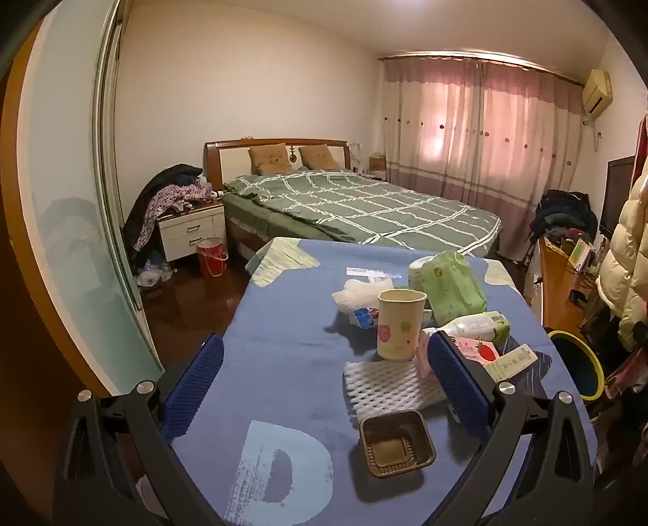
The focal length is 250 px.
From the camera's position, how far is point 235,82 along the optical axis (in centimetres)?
188.2

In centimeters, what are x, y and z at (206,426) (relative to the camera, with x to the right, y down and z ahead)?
(-12.8, 17.8, 21.4)

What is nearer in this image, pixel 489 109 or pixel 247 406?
pixel 247 406

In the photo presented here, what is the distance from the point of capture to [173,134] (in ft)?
5.650

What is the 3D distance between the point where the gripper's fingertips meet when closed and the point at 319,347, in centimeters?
22.6

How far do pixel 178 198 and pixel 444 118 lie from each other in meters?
3.253

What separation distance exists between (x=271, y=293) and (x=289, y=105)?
2709 mm

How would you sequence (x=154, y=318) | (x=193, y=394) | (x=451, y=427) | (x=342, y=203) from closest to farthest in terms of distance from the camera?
(x=193, y=394) < (x=451, y=427) < (x=154, y=318) < (x=342, y=203)

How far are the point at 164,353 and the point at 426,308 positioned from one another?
4.537 ft

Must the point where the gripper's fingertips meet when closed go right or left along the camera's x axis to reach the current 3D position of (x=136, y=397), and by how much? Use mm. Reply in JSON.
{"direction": "left", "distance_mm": 60}

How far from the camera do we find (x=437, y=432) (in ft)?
0.713

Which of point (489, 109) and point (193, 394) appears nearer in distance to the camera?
point (193, 394)

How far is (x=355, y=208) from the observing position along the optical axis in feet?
5.607

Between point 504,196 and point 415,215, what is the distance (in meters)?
1.790

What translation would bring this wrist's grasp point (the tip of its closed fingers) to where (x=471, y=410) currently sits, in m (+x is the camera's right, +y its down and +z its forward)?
(0.052, 0.015, -0.067)

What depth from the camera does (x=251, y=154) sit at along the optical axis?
2239 millimetres

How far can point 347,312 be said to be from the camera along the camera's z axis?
0.373 metres

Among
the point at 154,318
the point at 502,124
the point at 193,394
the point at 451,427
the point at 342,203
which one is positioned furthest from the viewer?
the point at 502,124

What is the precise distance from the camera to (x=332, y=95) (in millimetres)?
2683

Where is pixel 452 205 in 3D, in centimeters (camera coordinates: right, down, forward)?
(123.6, -58.1, 207.7)

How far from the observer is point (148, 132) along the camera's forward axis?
1.546 metres

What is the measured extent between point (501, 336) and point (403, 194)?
7.406 feet

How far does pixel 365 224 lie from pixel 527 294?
1.398 meters

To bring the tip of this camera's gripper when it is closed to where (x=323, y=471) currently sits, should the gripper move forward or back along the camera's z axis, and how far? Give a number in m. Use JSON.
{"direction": "forward", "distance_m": 0.053}

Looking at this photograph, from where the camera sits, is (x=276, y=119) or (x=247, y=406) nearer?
(x=247, y=406)

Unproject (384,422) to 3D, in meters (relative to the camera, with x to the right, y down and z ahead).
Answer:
(0.066, 0.162, 0.218)

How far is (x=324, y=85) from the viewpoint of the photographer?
8.359ft
